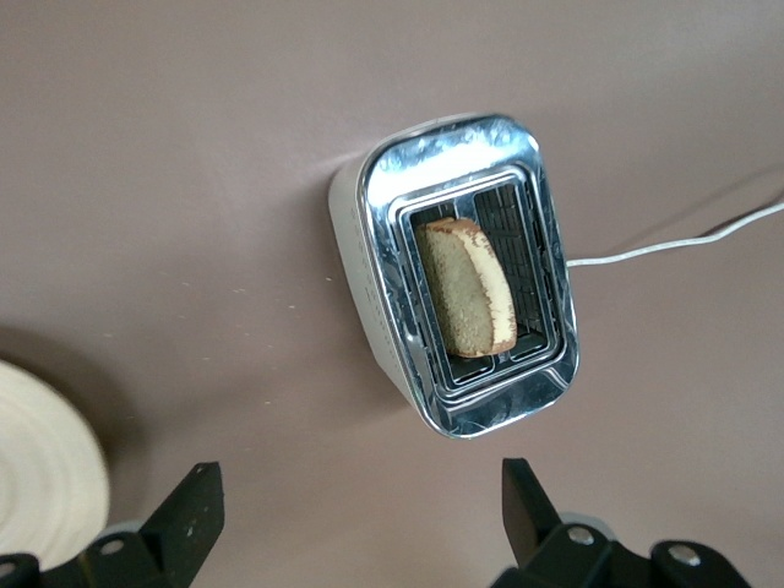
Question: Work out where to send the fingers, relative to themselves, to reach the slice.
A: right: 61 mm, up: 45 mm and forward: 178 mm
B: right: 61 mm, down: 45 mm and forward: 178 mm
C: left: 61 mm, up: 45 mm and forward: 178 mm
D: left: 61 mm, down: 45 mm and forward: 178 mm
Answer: A

